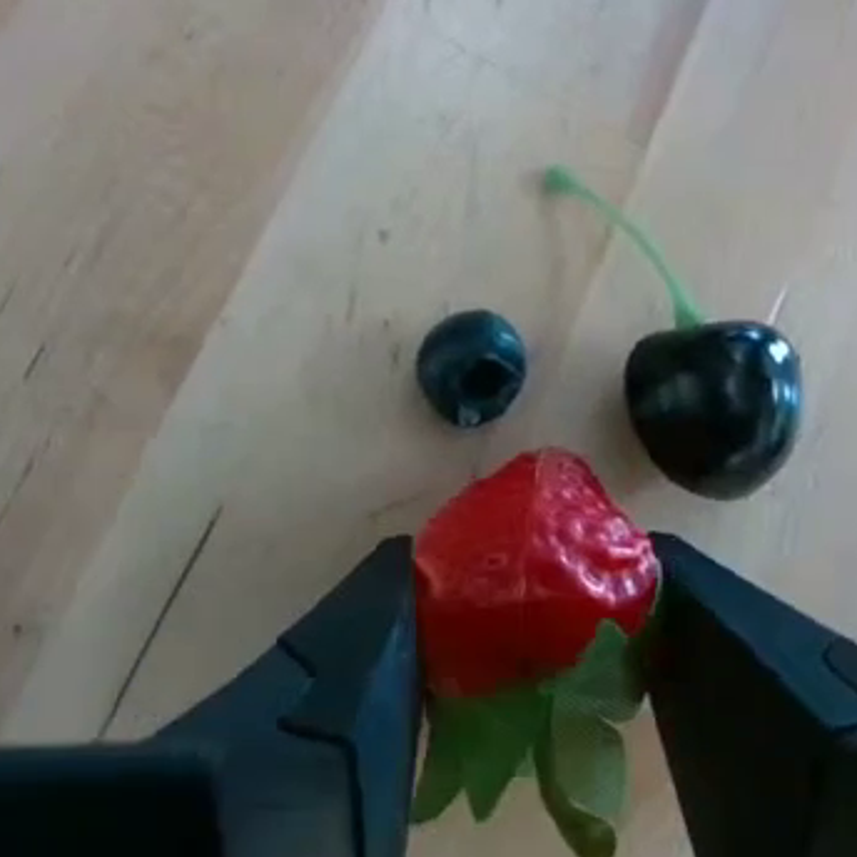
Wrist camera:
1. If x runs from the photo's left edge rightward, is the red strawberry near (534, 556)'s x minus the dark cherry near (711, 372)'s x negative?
Yes
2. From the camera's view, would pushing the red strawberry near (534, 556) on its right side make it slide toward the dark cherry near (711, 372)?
No
